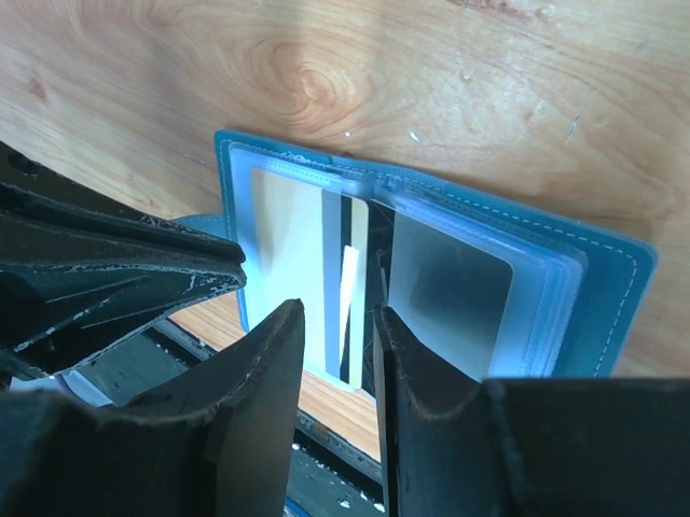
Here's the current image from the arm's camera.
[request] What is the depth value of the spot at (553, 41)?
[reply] 11.0 centimeters.
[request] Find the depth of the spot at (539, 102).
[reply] 11.8 centimeters.
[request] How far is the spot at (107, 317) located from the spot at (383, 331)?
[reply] 12.0 centimeters.
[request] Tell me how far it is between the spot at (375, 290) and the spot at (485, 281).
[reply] 4.4 centimeters.
